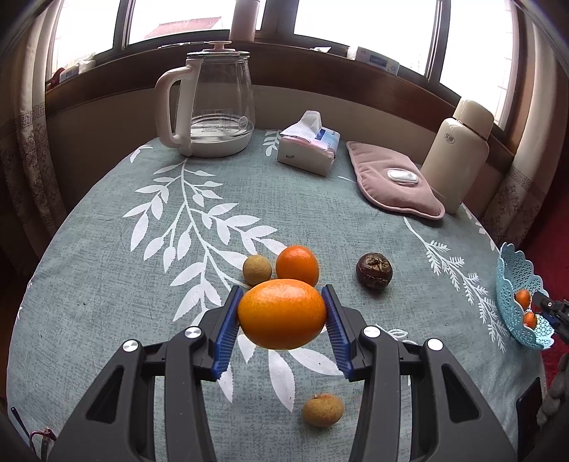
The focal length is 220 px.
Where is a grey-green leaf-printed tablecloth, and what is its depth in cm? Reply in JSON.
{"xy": [106, 284], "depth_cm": 15.1}
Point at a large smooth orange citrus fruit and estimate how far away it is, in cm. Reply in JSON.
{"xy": [281, 313], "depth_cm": 8.8}
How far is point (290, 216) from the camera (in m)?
0.259
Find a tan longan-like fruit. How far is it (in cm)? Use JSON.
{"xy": [256, 269], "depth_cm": 18.0}
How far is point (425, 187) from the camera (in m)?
0.317
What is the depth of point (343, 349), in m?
0.070
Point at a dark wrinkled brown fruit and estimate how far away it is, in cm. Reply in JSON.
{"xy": [374, 271], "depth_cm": 19.6}
